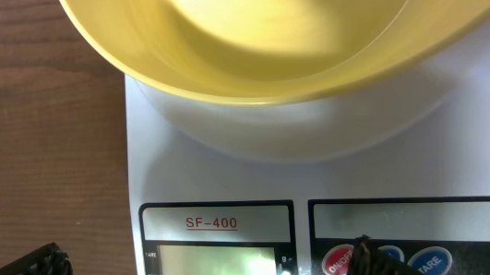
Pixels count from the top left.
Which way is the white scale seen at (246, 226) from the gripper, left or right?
Right.

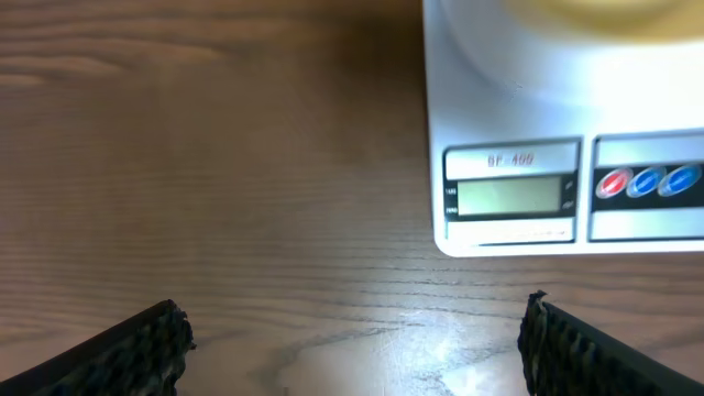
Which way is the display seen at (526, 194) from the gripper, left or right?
Right.

